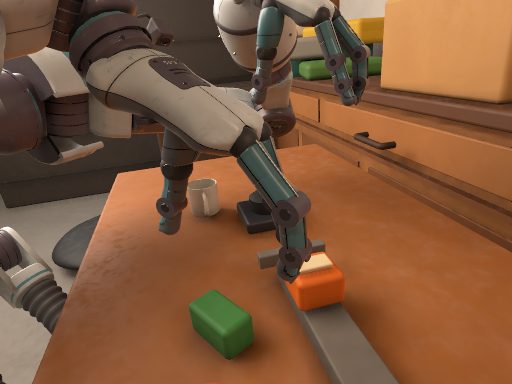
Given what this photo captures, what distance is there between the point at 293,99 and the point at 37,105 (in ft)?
5.72

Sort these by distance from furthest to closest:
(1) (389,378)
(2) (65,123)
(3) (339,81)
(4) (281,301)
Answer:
(2) (65,123), (4) (281,301), (3) (339,81), (1) (389,378)

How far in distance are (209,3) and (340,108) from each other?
6.499 feet

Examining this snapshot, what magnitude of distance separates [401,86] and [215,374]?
3.608 ft

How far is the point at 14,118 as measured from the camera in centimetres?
57.5

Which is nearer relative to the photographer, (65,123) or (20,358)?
(65,123)

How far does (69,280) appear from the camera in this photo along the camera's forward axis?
1.98 meters

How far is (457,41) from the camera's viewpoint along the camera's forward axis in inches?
35.94

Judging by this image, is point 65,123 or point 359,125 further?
point 359,125

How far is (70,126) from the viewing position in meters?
0.69

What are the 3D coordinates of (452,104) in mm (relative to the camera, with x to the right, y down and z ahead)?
(538, -240, 919)

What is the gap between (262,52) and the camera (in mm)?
473

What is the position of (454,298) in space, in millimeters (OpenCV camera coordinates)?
(304, 163, 514)

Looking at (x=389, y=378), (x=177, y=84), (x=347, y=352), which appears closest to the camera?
(x=177, y=84)

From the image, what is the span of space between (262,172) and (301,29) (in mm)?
2589

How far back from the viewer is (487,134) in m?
0.87

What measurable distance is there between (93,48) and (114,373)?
1.310ft

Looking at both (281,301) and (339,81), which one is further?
(281,301)

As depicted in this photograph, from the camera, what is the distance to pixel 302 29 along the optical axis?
2.51 m

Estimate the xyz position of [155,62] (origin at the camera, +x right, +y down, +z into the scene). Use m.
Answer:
(-0.075, -0.097, 0.251)

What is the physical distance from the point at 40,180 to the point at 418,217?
330.3cm

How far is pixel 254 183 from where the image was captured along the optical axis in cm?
24.5

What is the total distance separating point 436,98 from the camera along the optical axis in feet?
3.28
